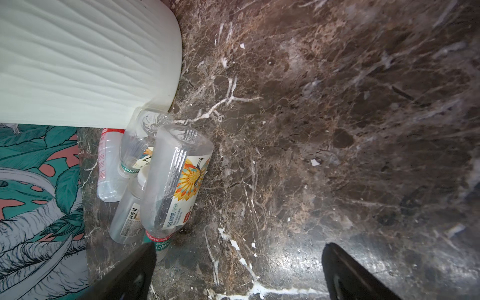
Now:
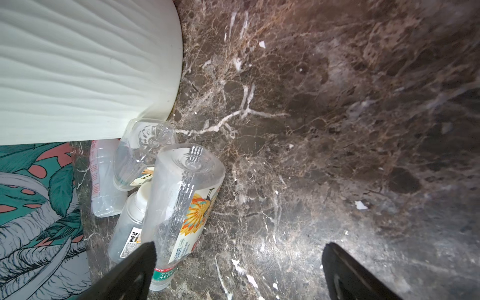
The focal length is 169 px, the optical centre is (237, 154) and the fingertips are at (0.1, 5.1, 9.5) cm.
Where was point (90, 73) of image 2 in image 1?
[108, 66]
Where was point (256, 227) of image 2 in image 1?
[238, 195]
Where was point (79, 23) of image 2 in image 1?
[100, 27]
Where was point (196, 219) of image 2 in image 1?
[188, 186]
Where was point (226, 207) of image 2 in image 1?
[214, 182]
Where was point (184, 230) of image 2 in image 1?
[177, 195]
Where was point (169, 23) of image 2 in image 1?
[171, 32]
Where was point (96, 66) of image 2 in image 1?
[113, 61]
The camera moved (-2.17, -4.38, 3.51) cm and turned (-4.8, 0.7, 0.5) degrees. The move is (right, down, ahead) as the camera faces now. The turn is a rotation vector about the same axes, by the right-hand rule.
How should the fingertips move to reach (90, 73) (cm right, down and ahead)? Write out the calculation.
Same point in image 1: (108, 66)
Lens distortion: small, but non-square pixels can throw off triangulation
Depth: about 15.6 cm
Right of the camera: about -13.7 cm
Down from the camera: about -7.0 cm
Offset = (right, down, depth) - fingertips = (-13.7, -7.0, 15.6) - (0.1, 5.1, 9.5) = (-13.8, -12.1, 6.1) cm
Is that point where the fingertips would close? no
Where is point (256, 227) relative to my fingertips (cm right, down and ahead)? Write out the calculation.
Same point in image 1: (238, 195)
Lens distortion: small
Without the rotation = (238, 195) rotated by (4.8, -0.7, -0.5) degrees = (236, 180)
Shift in y = 180 - 227 = -47 px
Pixels from centre = 180 - 154 = 26 px
Depth = (focal length * move down - pixels from centre * move ahead) / shift = (169 * (-4.38) - 26 * 3.51) / (-47) = (-740.22 - 91.26) / (-47) = -831.48 / (-47) = 17.7 cm
Right of the camera: about 2.0 cm
Down from the camera: about 7.2 cm
Offset = (right, down, depth) - fingertips = (2.0, 7.2, 17.7) - (0.1, 5.1, 9.5) = (1.9, 2.1, 8.2) cm
Is that point where the fingertips would close? no
